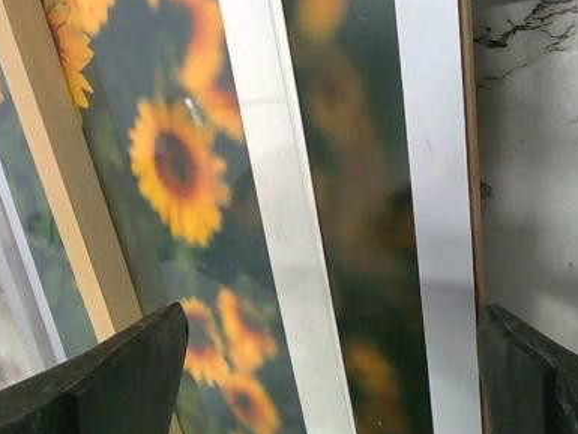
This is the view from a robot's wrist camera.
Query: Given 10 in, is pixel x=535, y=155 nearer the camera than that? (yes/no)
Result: Yes.
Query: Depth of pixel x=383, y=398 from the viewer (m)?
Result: ~0.181 m.
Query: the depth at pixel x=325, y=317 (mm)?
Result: ~188 mm.
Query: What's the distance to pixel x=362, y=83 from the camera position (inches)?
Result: ~5.9 in.
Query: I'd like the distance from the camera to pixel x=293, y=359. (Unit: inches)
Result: ~8.2 in.
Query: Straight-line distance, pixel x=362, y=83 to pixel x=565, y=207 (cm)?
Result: ~6.1 cm.
